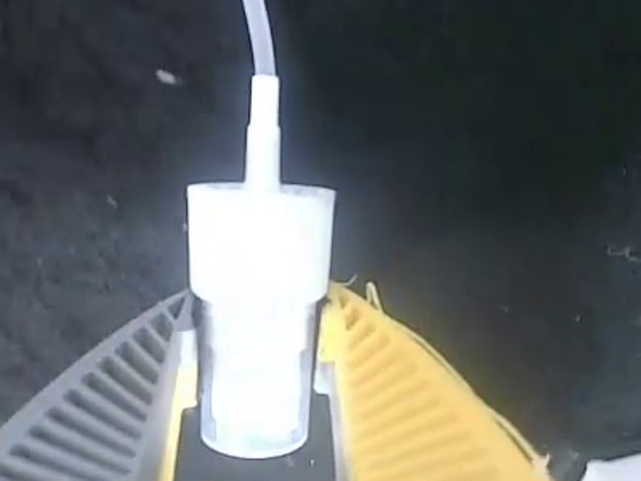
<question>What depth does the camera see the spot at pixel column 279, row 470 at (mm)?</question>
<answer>178 millimetres</answer>
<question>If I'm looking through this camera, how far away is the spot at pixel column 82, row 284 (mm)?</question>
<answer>154 millimetres</answer>
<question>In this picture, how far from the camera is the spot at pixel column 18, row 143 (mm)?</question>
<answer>140 millimetres</answer>
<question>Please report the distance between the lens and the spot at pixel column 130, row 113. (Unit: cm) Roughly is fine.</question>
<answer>14 centimetres</answer>
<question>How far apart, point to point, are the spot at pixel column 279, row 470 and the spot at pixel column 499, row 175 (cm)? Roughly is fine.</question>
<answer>9 centimetres</answer>
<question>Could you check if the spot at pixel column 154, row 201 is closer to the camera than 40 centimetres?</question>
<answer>Yes</answer>
